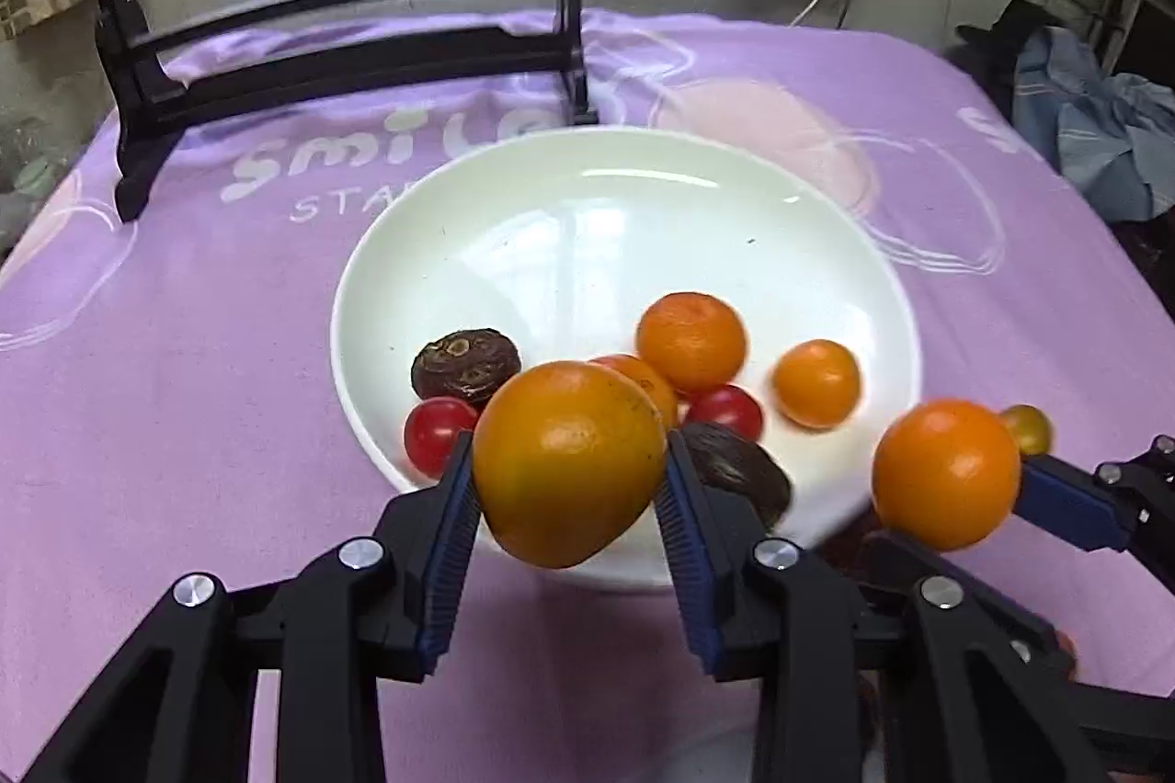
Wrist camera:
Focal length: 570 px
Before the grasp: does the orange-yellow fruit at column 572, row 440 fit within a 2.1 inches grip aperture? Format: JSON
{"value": true}
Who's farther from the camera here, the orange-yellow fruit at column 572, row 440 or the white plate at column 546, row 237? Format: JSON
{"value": "white plate"}
